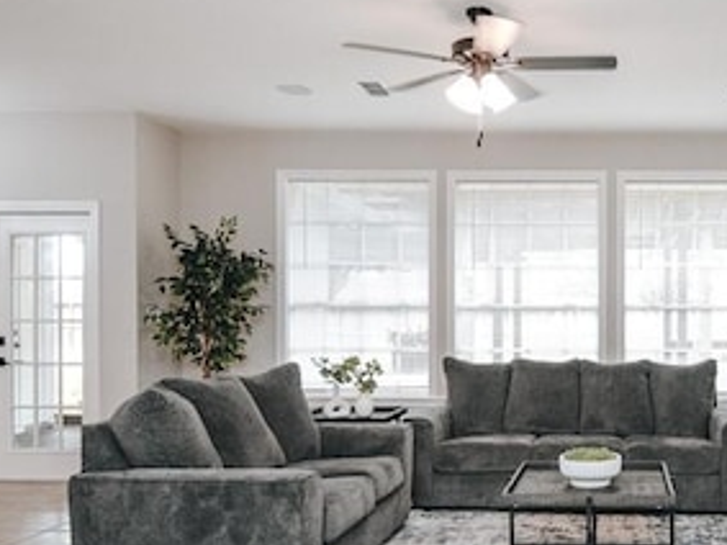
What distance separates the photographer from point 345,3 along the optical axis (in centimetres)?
447

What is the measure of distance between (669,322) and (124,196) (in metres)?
4.30

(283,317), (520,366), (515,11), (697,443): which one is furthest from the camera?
(283,317)

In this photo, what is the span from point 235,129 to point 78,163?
1.21 m

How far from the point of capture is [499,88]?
4.26 meters

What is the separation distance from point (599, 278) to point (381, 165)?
6.62 ft

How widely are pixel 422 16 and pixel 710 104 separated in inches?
98.7

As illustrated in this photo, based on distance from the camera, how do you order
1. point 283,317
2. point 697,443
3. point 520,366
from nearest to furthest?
point 697,443 < point 520,366 < point 283,317

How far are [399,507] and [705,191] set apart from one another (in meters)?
3.77

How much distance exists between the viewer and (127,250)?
23.0 ft

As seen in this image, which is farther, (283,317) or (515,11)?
(283,317)

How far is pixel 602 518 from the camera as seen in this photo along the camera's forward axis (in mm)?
5103

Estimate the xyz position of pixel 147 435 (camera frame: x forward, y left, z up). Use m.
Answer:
(3.93, 0.89, -0.70)

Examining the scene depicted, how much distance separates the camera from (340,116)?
22.8 feet

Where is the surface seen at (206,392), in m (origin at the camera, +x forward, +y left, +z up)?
(4.44, 0.73, -0.59)

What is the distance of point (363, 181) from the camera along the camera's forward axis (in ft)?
24.3

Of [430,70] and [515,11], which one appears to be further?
[430,70]

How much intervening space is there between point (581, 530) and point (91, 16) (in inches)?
150

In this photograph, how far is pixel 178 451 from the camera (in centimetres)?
392

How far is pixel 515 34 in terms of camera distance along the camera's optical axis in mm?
4362

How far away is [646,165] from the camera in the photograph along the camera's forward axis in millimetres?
6904

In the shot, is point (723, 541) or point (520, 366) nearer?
point (723, 541)

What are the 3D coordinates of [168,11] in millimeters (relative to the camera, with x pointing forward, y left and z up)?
(4795, 932, 1293)
